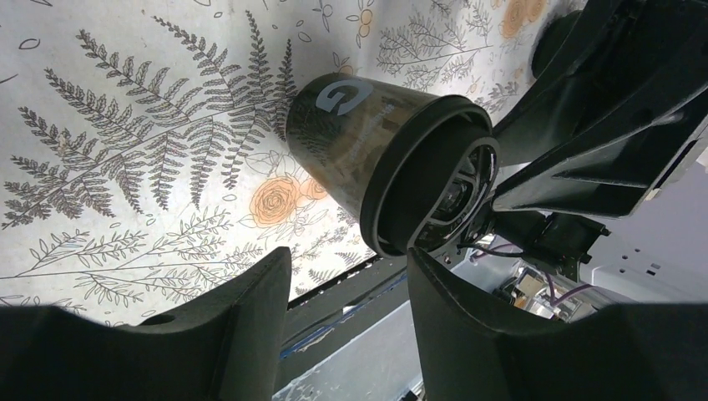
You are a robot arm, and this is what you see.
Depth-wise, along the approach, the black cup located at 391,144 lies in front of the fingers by 3.6cm.
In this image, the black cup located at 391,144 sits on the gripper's right.
